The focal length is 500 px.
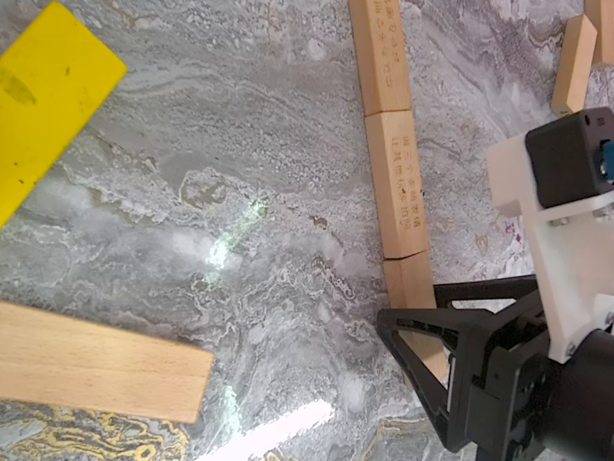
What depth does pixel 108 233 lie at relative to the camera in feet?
0.69

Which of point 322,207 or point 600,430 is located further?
point 322,207

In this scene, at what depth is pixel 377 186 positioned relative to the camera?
0.28 m

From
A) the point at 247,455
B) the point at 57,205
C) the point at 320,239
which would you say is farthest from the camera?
the point at 320,239

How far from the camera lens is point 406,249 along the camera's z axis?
0.28 metres

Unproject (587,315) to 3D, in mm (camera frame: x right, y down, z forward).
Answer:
(122, 34, 203)

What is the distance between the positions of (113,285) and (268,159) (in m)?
0.09

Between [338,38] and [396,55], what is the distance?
32 millimetres

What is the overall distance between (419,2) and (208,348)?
0.23 m

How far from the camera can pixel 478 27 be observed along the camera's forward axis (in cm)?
34.3

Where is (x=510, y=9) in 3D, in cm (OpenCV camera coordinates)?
(14.9, -14.8, 36.5)

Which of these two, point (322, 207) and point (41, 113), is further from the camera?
point (322, 207)

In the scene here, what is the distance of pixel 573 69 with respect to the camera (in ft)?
1.26

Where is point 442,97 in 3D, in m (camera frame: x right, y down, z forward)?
(0.088, -0.078, 0.323)

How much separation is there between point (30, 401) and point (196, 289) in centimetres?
7.4

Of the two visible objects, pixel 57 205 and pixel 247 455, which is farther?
pixel 247 455

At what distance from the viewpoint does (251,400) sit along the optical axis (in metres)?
0.24

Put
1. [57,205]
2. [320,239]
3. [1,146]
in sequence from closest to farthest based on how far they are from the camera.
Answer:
1. [1,146]
2. [57,205]
3. [320,239]

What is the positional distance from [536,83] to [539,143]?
0.730ft

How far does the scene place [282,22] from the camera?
26.0 cm

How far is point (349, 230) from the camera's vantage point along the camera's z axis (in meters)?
0.28

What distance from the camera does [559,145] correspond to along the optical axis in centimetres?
18.6

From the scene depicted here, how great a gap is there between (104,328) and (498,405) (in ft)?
0.51
